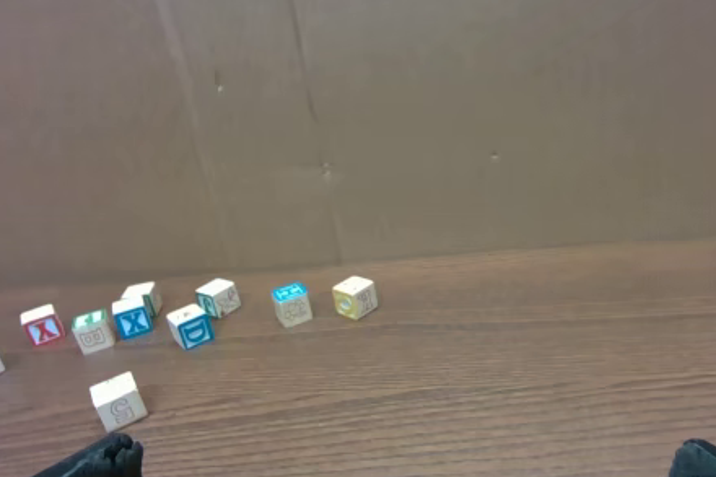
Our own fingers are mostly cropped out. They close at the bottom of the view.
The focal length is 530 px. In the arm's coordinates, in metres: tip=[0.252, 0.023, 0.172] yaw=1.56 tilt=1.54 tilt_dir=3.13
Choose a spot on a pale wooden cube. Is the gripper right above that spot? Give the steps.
Pale wooden cube: pixel (117, 401)
Where the gripper would land: below the image
Gap right in the image ≈ -0.253 m
Gap up in the image ≈ 0.243 m
Image right, in the arm's axes = (cos(yaw), sin(yaw)) = (cos(1.56), sin(1.56)) = (0.011, 1.000)
Image up, in the arm's axes = (-sin(yaw), cos(yaw)) = (-1.000, 0.011)
Move = gap right · image right + gap up · image up = -0.253 · (0.011, 1.000) + 0.243 · (-1.000, 0.011) = (-0.246, -0.250) m
Goal = tip + move = (0.252, 0.023) + (-0.246, -0.250) = (0.006, -0.227) m
Distance to move = √((-0.246)² + (-0.250)²) = 0.351 m
Lined up (within 0.02 m)? 0.351 ≥ 0.02, so no
